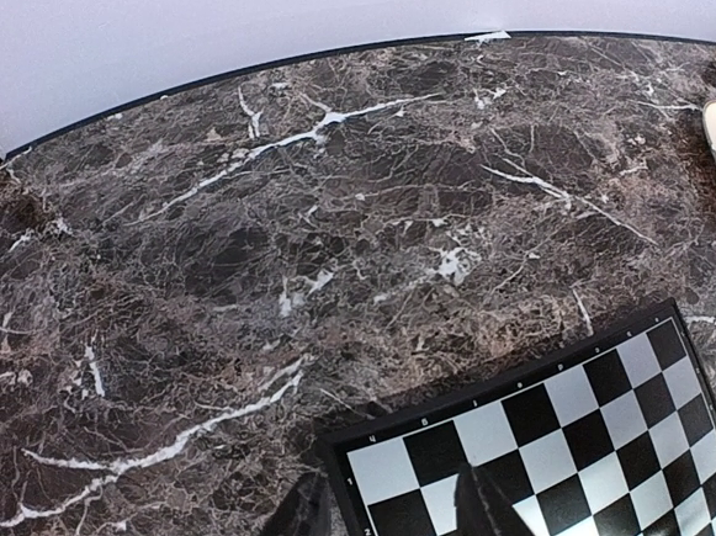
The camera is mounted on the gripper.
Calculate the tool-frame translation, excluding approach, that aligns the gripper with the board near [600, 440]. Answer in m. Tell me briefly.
It's 0.136 meters right and 0.111 meters down.
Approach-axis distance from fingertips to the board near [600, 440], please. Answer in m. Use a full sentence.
The approach depth from the fingertips to the board near [600, 440] is about 0.104 meters.
